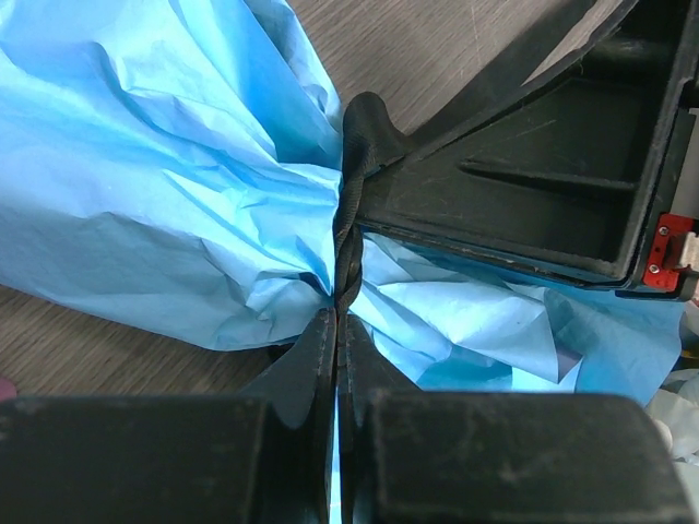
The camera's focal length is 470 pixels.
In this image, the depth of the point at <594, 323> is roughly 171 mm.
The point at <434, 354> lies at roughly 164 mm from the camera.
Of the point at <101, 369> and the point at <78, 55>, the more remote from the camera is the point at <101, 369>.
